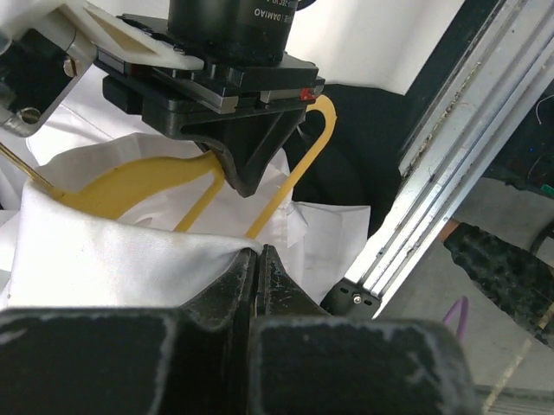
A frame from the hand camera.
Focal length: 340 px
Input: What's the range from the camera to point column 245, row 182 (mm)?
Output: 230 mm
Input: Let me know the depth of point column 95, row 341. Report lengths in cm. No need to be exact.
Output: 3 cm
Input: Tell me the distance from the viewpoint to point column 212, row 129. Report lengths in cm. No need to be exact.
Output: 16 cm
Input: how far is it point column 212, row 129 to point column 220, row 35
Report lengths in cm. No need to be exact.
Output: 4 cm
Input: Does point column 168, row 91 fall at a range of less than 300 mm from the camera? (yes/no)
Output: yes
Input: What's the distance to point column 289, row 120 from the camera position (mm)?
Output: 209 mm
